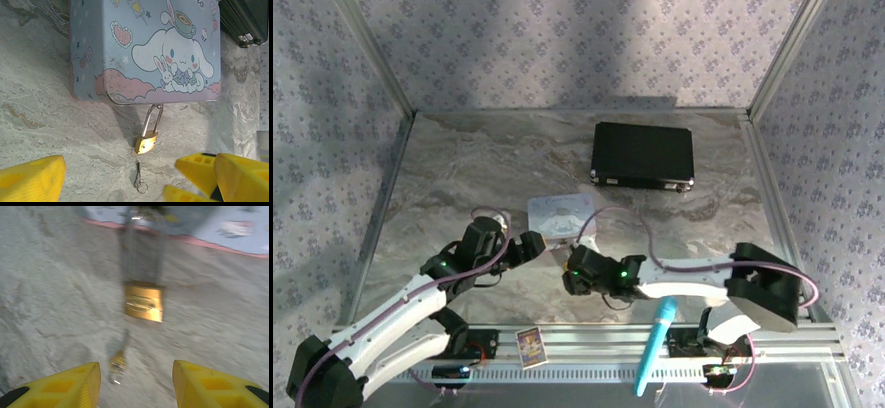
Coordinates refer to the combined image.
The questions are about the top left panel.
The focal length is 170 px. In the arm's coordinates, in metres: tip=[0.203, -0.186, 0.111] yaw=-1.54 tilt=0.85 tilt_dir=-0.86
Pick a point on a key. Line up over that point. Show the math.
Key: at (138, 177)
Where the gripper would land: (74, 139)
Offset right in the picture ≈ 0.088 m
Offset up in the picture ≈ -0.062 m
Picture right, in the arm's axes = (cos(yaw), sin(yaw)) = (cos(-1.54), sin(-1.54)) = (0.031, -1.000)
Picture up, in the arm's axes = (-sin(yaw), cos(yaw)) = (1.000, 0.031)
Move = offset right × picture right + offset up × picture up = 0.088 × (0.031, -1.000) + (-0.062) × (1.000, 0.031) = (-0.059, -0.090) m
New position = tip + move = (0.203, -0.186) + (-0.059, -0.090) = (0.144, -0.276) m
Length of the move = √((-0.059)² + (-0.090)²) = 0.108 m
Lined up before moving (within 0.02 m)? 0.108 ≥ 0.02, so no
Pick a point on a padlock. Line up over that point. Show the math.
Padlock: at (145, 143)
Where the gripper would land: (74, 139)
Offset right in the picture ≈ 0.083 m
Offset up in the picture ≈ -0.013 m
Picture right, in the arm's axes = (cos(yaw), sin(yaw)) = (cos(-1.54), sin(-1.54)) = (0.031, -1.000)
Picture up, in the arm's axes = (-sin(yaw), cos(yaw)) = (1.000, 0.031)
Move = offset right × picture right + offset up × picture up = 0.083 × (0.031, -1.000) + (-0.013) × (1.000, 0.031) = (-0.010, -0.083) m
New position = tip + move = (0.203, -0.186) + (-0.010, -0.083) = (0.193, -0.269) m
Length of the move = √((-0.010)² + (-0.083)²) = 0.084 m
Lined up before moving (within 0.02 m)? 0.084 ≥ 0.02, so no
